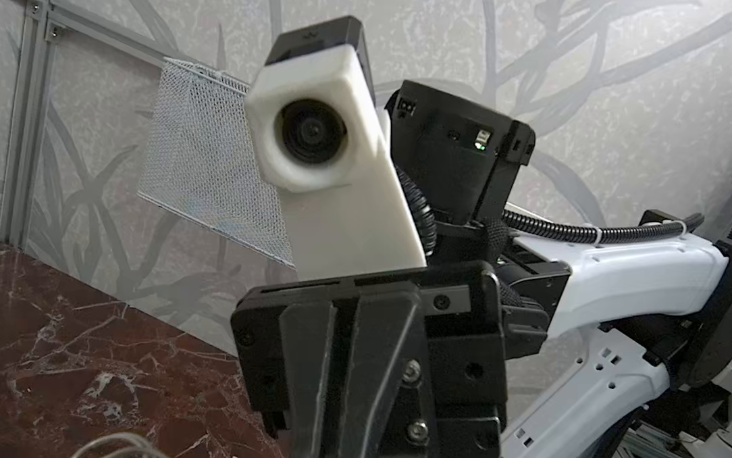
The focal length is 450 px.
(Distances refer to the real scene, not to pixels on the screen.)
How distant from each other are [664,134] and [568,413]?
42.8 centimetres

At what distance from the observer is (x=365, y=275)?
0.574 feet

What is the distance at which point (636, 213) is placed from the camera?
69.2 centimetres

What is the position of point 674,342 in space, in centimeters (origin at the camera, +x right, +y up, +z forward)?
(25.7, -9.2, 40.5)

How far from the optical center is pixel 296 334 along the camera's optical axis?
147mm

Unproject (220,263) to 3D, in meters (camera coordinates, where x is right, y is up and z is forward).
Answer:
(-0.250, -0.057, 0.752)

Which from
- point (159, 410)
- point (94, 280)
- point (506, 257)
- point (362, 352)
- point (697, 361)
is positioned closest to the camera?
point (362, 352)

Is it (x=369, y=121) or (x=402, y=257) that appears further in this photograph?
(x=402, y=257)

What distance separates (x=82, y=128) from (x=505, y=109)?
2.163 feet

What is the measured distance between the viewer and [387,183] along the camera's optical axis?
0.524 ft

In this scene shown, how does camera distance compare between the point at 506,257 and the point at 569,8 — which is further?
the point at 569,8

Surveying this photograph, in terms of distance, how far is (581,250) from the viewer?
0.338 m

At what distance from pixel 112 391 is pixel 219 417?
140mm

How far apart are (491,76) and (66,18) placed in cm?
63.0

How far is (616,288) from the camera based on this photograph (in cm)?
33.7

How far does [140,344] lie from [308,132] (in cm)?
61.2

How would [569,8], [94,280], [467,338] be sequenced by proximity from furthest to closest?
[94,280] > [569,8] > [467,338]

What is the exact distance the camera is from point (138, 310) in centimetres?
70.9

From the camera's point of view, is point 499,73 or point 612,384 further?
point 499,73

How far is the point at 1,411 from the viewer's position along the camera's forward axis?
16.95 inches

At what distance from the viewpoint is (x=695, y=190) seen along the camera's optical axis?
2.235 ft

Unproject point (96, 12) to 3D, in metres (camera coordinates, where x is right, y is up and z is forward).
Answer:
(-0.415, 0.306, 0.698)

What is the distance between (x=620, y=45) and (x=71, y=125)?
2.680 feet
